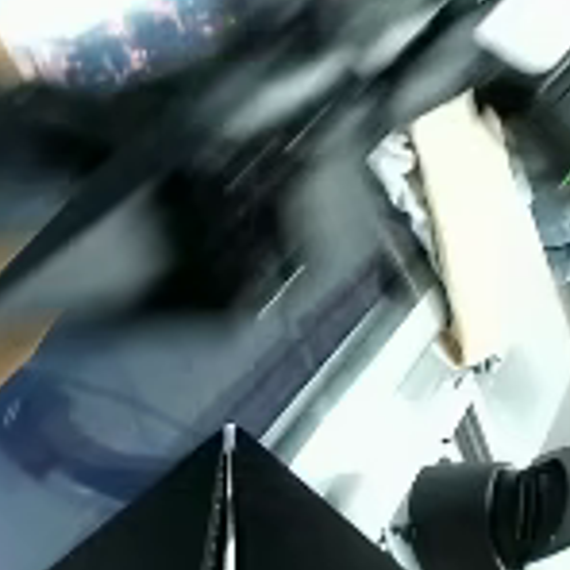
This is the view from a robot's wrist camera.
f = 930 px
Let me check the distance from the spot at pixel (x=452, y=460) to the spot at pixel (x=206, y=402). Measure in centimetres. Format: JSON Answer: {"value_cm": 31.0}
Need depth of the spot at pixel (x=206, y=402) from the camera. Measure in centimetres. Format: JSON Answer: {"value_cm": 61.2}
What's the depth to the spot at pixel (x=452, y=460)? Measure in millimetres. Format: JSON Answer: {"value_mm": 834}
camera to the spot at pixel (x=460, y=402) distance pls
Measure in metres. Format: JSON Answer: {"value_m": 0.893}
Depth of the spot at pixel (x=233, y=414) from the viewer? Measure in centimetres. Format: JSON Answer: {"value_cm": 63.3}
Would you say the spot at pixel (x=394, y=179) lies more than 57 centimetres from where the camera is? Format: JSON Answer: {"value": true}
